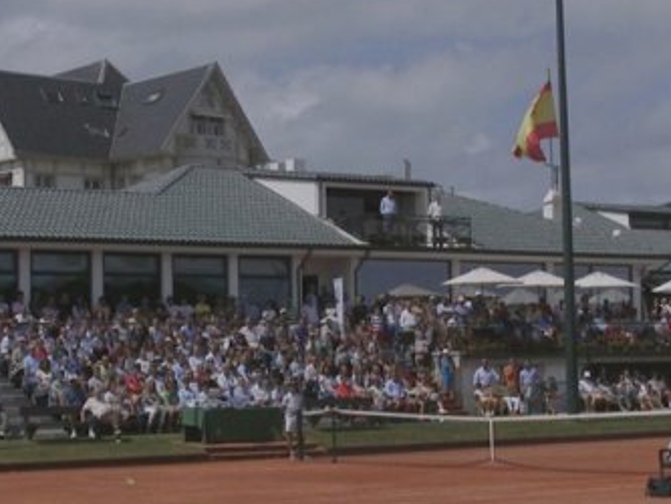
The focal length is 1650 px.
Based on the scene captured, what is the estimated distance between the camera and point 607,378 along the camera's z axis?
49640mm

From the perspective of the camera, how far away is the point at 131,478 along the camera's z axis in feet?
89.1

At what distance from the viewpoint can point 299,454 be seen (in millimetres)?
32211

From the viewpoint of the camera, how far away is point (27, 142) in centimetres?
7584

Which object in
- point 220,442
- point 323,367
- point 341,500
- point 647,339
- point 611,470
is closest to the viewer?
point 341,500

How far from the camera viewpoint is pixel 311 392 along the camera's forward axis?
40523 mm

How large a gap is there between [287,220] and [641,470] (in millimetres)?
24932

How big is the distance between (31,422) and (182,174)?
19525 mm

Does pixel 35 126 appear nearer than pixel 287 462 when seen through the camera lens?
No

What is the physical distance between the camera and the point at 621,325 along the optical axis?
164 ft

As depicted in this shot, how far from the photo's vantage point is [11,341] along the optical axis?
127 ft

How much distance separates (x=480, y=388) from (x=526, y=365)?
2.54 metres

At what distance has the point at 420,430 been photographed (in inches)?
1490

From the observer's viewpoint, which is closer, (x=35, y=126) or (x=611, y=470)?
(x=611, y=470)

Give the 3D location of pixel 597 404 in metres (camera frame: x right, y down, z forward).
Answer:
(7.41, 4.30, 46.59)

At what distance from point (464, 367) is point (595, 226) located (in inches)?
707

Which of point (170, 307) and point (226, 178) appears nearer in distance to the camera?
point (170, 307)

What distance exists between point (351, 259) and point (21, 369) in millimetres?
15847

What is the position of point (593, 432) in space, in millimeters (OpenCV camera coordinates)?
(5952, 4162, 38024)

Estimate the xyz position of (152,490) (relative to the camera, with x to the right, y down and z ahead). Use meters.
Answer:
(-2.74, 3.57, 24.75)

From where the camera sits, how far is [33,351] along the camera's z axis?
38.0 meters

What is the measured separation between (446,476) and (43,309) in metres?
18.3

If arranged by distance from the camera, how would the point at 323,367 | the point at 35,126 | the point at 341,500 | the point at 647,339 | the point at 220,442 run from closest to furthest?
1. the point at 341,500
2. the point at 220,442
3. the point at 323,367
4. the point at 647,339
5. the point at 35,126
